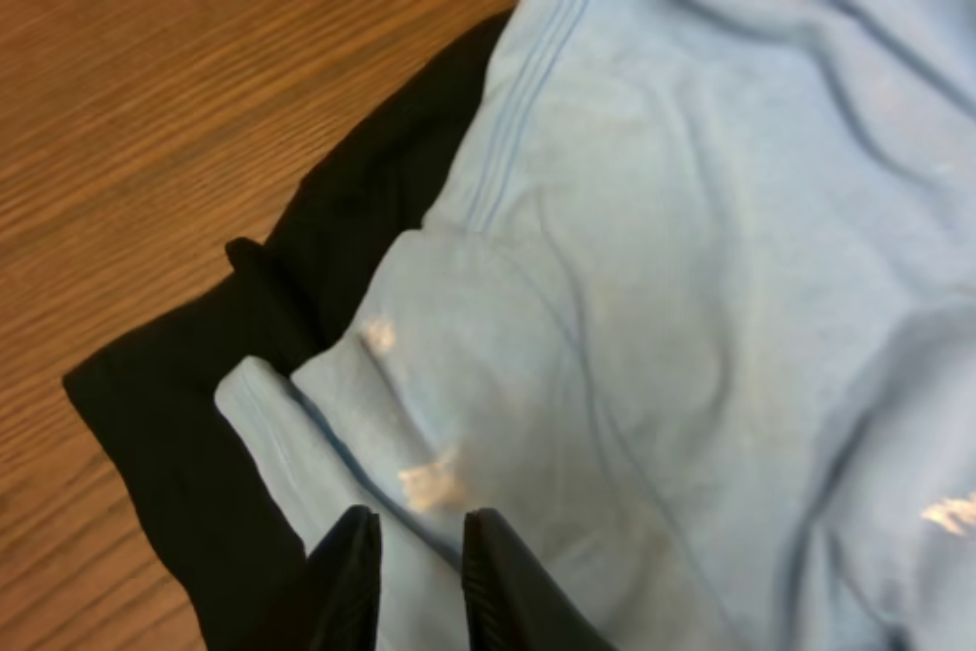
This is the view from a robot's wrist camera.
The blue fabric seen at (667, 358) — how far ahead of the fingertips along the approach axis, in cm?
9.6 centimetres
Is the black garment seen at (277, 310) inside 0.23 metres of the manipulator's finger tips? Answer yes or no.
Yes
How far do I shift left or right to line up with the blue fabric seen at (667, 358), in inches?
3.1 inches right
